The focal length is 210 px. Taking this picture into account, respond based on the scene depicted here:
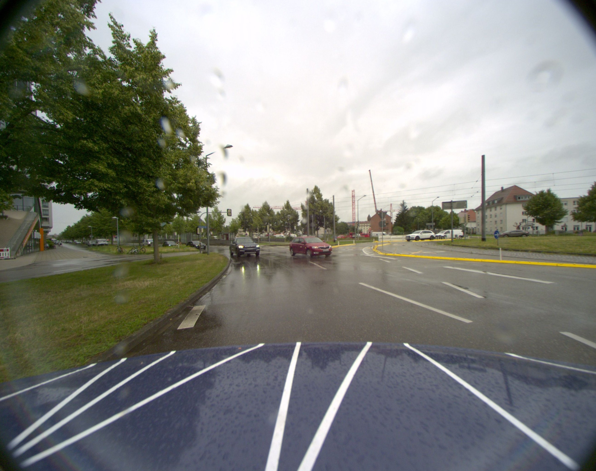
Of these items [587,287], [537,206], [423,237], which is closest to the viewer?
[587,287]

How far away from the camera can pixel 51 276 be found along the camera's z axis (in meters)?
10.8

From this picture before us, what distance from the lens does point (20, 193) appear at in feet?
23.9

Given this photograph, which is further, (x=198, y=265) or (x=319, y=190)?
(x=319, y=190)

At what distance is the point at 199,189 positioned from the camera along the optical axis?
1366cm

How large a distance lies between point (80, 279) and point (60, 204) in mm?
3642

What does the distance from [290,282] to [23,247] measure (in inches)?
1362

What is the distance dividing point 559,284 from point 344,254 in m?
10.8

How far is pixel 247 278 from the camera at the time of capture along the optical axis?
27.7ft

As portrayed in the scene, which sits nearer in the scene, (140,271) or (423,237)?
(140,271)

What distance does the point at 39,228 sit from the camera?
32.8 m

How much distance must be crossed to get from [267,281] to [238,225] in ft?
182

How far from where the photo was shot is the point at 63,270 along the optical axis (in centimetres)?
1272

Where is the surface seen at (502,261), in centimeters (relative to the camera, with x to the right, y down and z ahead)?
(875, 103, 900)

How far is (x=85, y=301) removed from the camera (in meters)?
6.06

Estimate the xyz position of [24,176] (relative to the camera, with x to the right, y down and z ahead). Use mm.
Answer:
(-10817, -2409, 8242)

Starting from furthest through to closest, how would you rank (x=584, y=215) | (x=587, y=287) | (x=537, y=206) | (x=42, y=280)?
(x=537, y=206) > (x=584, y=215) > (x=42, y=280) > (x=587, y=287)

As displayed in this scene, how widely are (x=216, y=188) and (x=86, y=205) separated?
6.08 metres

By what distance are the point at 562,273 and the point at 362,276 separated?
6.18 m

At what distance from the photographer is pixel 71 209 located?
7.50m

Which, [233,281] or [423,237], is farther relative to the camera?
[423,237]

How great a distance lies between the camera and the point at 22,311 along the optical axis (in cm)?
543

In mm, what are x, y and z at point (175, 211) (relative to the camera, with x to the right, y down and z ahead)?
(-8994, -1929, 15203)
